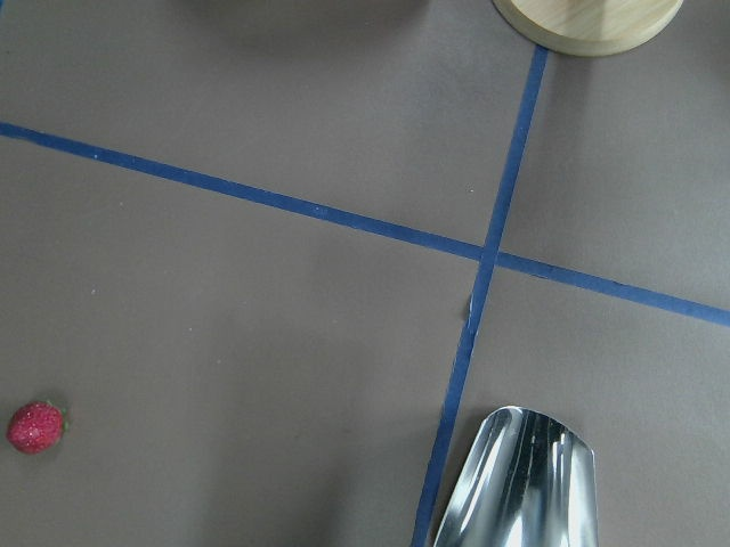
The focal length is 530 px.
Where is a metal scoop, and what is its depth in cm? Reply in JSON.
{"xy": [526, 487], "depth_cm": 32.4}
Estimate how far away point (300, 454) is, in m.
0.349
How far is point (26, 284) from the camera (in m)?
0.368
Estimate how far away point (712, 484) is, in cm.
34.0
